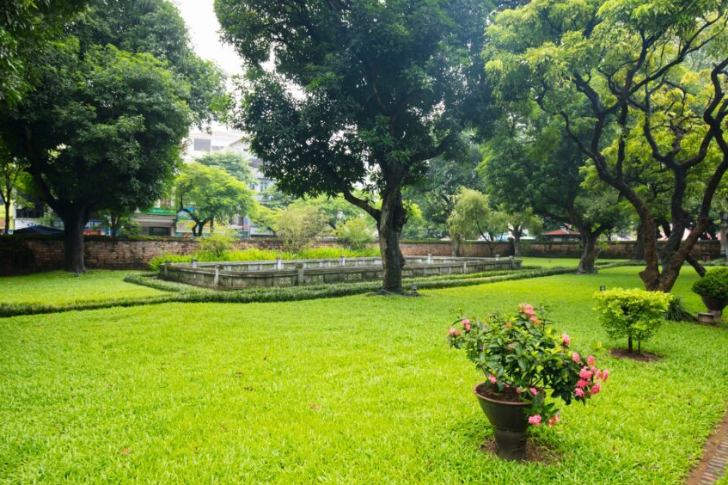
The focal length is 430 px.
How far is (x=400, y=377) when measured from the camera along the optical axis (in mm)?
4741

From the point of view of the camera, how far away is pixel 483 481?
282 cm

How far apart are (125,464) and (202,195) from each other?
28.3 metres

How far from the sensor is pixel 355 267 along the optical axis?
14677mm

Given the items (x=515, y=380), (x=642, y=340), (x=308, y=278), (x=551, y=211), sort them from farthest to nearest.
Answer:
(x=551, y=211) → (x=308, y=278) → (x=642, y=340) → (x=515, y=380)

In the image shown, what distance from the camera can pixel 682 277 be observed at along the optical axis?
733 inches

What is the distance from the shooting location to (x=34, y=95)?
514 inches

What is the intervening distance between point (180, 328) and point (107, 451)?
4286 millimetres

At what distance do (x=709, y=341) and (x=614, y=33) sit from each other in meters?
5.61

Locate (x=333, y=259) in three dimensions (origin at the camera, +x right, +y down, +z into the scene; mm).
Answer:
(-1469, 779, 19890)

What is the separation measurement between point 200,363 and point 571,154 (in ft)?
58.8

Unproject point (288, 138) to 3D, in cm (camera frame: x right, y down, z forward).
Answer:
(-185, -252, 1026)

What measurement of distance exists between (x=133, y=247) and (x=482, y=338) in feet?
66.7

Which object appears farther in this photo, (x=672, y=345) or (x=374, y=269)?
(x=374, y=269)

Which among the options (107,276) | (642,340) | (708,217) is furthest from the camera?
(107,276)

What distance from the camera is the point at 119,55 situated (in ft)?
49.2

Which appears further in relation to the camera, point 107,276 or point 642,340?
point 107,276

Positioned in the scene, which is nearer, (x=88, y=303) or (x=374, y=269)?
(x=88, y=303)

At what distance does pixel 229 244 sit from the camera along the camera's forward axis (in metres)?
19.6

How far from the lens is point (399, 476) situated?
282cm

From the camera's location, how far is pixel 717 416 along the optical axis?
3943 mm

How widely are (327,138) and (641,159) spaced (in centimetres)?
874

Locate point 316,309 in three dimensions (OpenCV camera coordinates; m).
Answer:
(-1.06, 1.48, 9.45)
